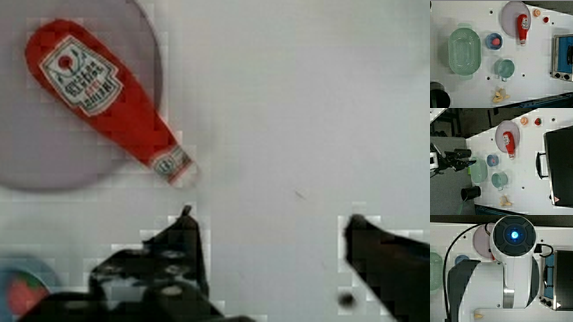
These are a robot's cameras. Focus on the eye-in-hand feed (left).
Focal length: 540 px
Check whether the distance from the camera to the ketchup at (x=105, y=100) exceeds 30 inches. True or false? false
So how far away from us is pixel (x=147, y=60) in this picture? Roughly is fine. approx. 22 inches
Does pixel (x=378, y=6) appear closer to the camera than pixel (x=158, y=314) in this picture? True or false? false
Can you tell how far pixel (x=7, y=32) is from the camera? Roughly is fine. approx. 21 inches
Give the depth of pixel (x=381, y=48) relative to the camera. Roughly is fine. approx. 23 inches
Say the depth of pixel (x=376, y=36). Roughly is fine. approx. 23 inches
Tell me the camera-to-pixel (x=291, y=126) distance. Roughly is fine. approx. 23 inches
